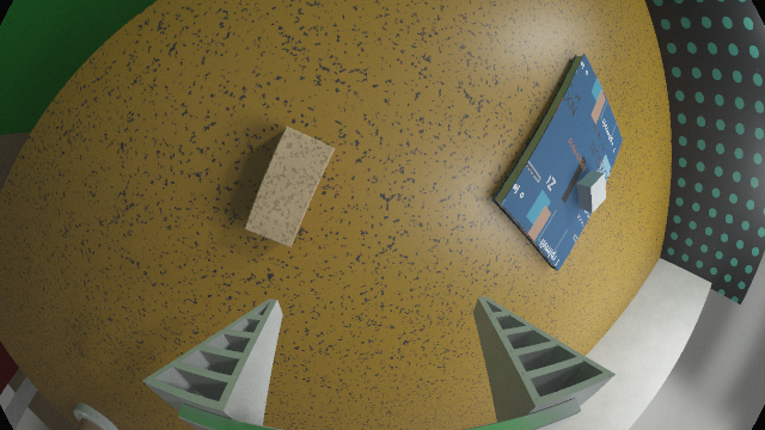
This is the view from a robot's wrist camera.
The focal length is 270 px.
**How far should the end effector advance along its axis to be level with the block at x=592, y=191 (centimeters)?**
Roughly 11.9 cm.

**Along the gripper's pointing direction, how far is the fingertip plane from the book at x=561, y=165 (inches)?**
Approx. 5.2 in.

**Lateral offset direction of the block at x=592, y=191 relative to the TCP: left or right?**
Right, as far as I can tell.

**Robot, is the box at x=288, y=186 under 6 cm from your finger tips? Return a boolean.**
false

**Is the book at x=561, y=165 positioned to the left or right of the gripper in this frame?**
Right, as far as I can tell.

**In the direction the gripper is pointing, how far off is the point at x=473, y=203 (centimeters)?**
Still 11.1 cm.

